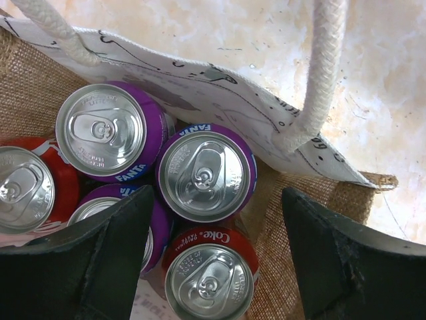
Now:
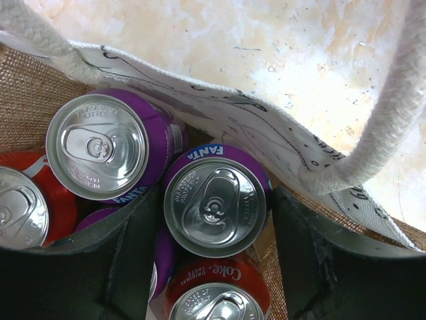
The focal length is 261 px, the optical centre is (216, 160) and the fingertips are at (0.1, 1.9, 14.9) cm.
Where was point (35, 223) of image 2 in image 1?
[42, 198]
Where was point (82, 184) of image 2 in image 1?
[88, 163]
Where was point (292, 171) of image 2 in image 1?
[269, 142]
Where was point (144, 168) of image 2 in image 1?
[142, 147]
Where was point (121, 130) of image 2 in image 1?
[122, 114]
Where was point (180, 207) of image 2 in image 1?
[173, 178]
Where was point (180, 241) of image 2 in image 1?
[174, 209]
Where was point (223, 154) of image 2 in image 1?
[210, 129]
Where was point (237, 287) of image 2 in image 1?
[226, 249]
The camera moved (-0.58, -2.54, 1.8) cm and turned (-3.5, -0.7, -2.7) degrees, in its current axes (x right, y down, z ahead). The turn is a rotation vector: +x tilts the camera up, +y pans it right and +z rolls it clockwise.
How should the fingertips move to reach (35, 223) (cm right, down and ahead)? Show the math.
Same point in image 1: (42, 198)
Lens distortion: small
Without the rotation = (42, 198) rotated by (3.5, 0.7, 2.7) degrees = (46, 174)
Parallax in y = 174 − 223 = -49 px
Pixels from centre = 174 − 160 = 14 px
Depth = (focal length × move down − pixels from centre × move ahead) / parallax = (261 × (-2.54) − 14 × 1.8) / (-49) = (-662.94 − 25.2) / (-49) = -688.14 / (-49) = 14.0 cm
Right of the camera = (x − centre x) × depth / focal length = (35 − 216) × 14.0 / 261 = -9.7 cm
Down from the camera = (y − centre y) × depth / focal length = (223 − 160) × 14.0 / 261 = 3.4 cm
Offset = (right, down, depth) − fingertips = (-9.7, 3.4, 14.0) − (0.1, 1.9, 14.9) = (-9.8, 1.5, -0.9) cm
Would the fingertips close on that exact spot? no
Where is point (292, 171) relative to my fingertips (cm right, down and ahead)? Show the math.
Same point in image 1: (269, 142)
Lens distortion: small
Without the rotation = (269, 142) rotated by (3.5, 0.7, 2.7) degrees = (274, 128)
Parallax in y = 128 − 171 = -43 px
Pixels from centre = 128 − 160 = -32 px
Depth = (focal length × move down − pixels from centre × move ahead) / parallax = (261 × (-2.54) − (-32) × 1.8) / (-43) = (-662.94 − (-57.6)) / (-43) = -605.34 / (-43) = 14.1 cm
Right of the camera = (x − centre x) × depth / focal length = (292 − 216) × 14.1 / 261 = 4.1 cm
Down from the camera = (y − centre y) × depth / focal length = (171 − 160) × 14.1 / 261 = 0.6 cm
Offset = (right, down, depth) − fingertips = (4.1, 0.6, 14.1) − (0.1, 1.9, 14.9) = (4.0, -1.3, -0.8) cm
Would the fingertips close on that exact spot? maybe
